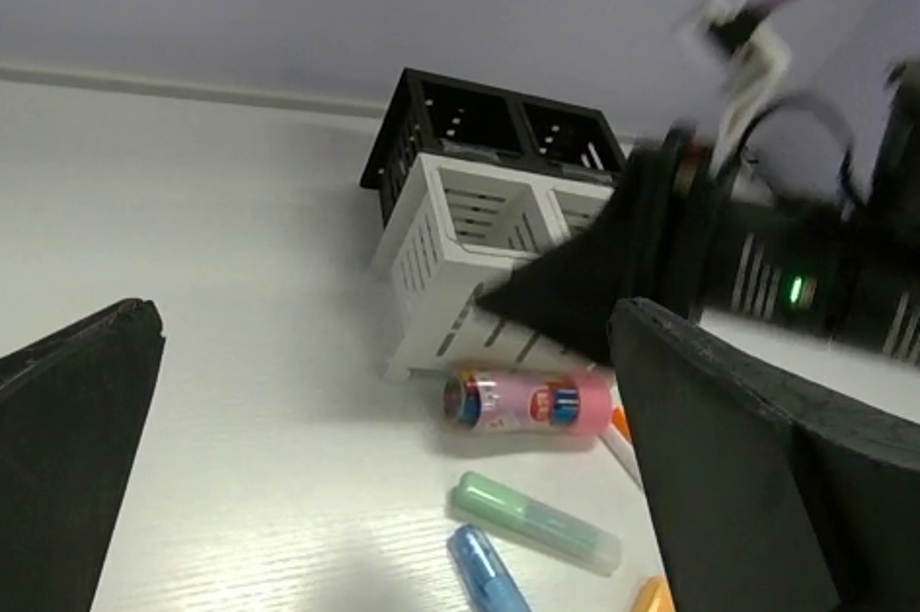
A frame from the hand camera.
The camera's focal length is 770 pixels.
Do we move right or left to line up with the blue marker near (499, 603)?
Right.
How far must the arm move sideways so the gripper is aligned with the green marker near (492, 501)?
Right: 57mm.
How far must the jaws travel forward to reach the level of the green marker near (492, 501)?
Around 91mm.
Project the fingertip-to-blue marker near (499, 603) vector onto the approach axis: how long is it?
Around 29mm.
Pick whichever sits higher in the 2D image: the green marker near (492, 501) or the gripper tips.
The gripper tips.
